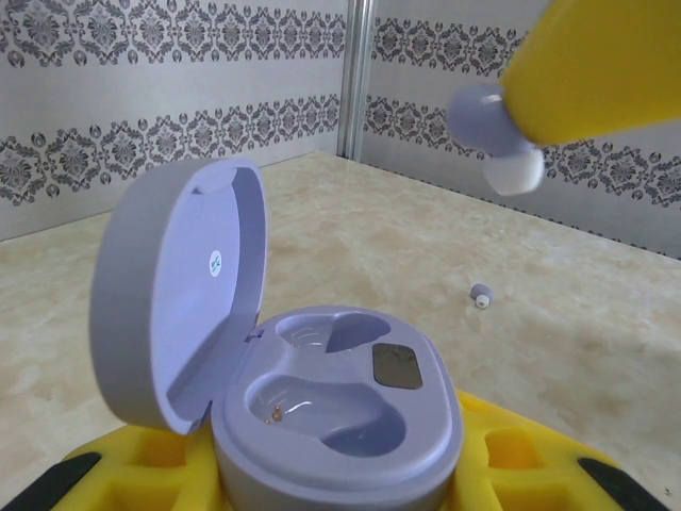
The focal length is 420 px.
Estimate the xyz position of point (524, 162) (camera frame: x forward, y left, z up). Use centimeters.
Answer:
(8.8, -4.0, 2.0)

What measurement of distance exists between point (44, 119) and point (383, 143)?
570 millimetres

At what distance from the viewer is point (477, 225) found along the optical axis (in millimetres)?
574

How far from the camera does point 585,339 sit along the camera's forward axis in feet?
1.226

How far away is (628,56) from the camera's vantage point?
2.55 inches

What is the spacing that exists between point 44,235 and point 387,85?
2.000 feet

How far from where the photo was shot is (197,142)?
1.947 ft

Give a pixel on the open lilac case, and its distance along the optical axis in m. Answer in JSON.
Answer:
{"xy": [335, 410], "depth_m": 0.069}

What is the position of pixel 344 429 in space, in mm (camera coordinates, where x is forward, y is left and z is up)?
(65, -2, -26)

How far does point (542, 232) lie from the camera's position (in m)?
0.569

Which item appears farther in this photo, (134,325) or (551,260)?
(551,260)

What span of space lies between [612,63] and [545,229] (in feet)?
1.863

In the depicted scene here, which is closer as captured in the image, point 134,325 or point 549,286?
point 134,325

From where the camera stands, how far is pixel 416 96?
0.755 meters

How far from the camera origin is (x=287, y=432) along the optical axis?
57mm

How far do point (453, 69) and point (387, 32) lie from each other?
0.144 m

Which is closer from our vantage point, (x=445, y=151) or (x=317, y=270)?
(x=317, y=270)

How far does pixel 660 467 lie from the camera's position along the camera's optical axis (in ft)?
0.869
